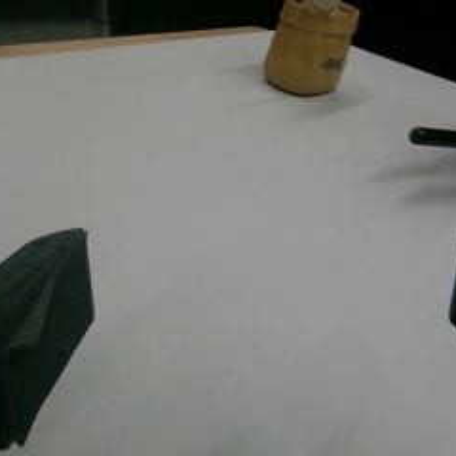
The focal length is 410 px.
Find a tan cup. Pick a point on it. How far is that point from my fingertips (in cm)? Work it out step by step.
Where the fingertips would meet: at (265, 256), depth ~ 11.4 cm
Tan cup: at (306, 56), depth ~ 38.7 cm
Ahead = object depth - fingertip depth = 38.7 - 11.4 = 27.3 cm
Right of the fingertips ~ 6.2 cm
Down from the fingertips ~ -17.0 cm
Straight-line distance = sqrt(ahead**2 + right**2 + down**2) = sqrt(27.3**2 + 6.2**2 + (-17.0)**2) = 32.8 cm
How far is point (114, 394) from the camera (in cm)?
14.3
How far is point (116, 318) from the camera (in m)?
0.169
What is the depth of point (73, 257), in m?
0.085
